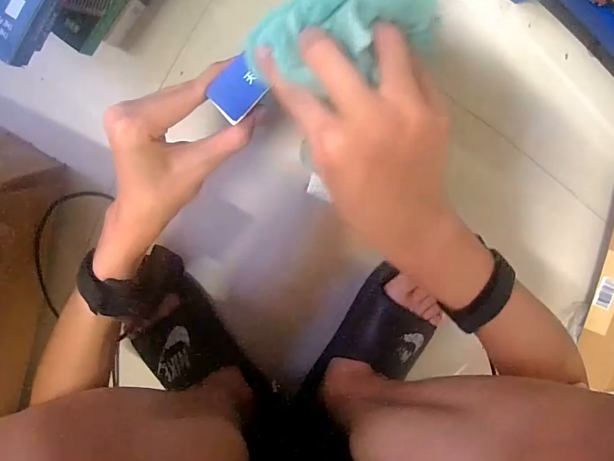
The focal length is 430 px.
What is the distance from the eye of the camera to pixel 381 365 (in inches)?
20.43

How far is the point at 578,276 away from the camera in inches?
23.28

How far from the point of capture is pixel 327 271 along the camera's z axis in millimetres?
529

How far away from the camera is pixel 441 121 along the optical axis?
231 millimetres

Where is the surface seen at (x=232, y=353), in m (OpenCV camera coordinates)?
(-0.100, 0.166, 0.550)

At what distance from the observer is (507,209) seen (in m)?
0.566

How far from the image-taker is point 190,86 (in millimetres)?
261

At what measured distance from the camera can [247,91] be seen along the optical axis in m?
0.268

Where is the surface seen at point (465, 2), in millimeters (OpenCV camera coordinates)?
(211, -303, 481)

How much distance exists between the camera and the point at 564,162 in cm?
54.9

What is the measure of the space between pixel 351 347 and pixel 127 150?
0.396 metres

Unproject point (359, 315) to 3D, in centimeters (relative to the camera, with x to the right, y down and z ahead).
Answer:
(6.7, 11.0, 54.1)

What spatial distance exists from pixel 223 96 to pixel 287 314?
342 millimetres

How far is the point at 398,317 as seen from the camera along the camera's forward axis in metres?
0.515
